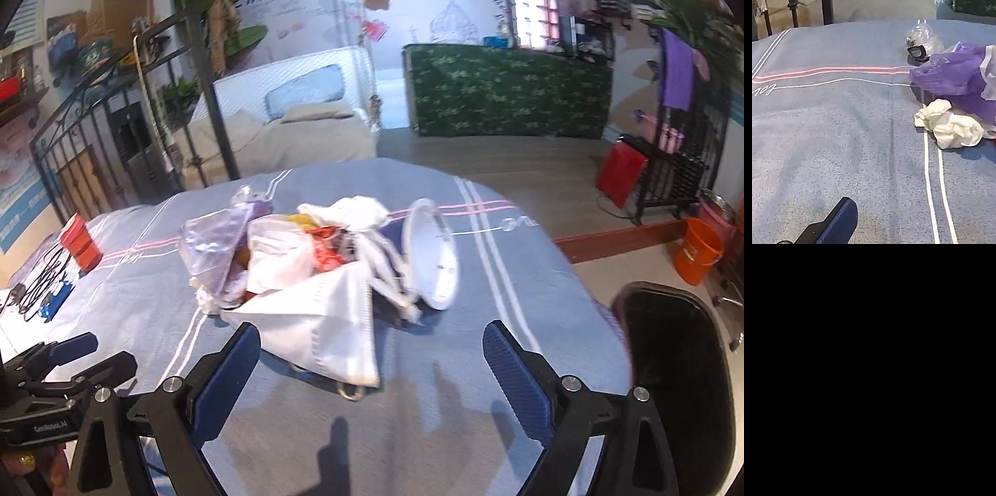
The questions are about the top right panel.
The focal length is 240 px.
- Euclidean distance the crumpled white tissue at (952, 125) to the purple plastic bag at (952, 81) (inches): 1.6
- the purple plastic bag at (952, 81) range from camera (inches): 8.0
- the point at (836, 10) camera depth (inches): 45.8
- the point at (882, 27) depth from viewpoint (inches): 17.7
